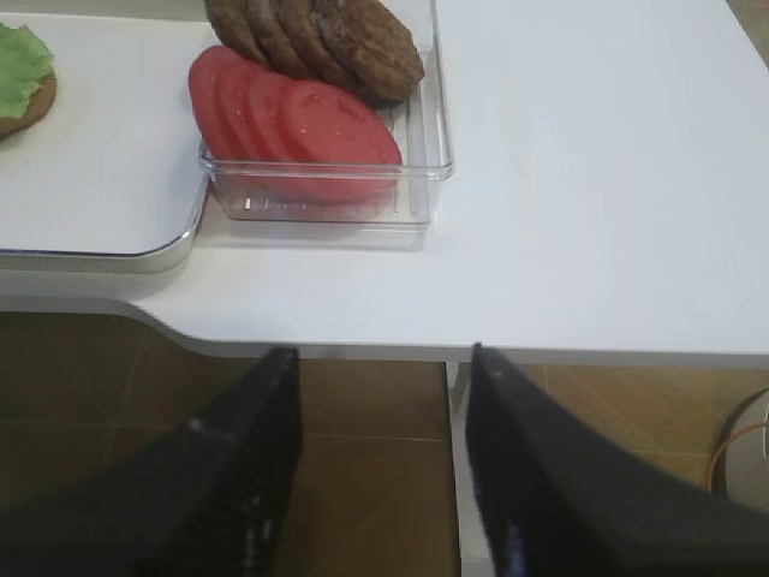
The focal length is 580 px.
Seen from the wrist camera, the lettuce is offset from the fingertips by 0.23 meters left.
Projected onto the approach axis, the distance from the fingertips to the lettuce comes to 0.31 meters.
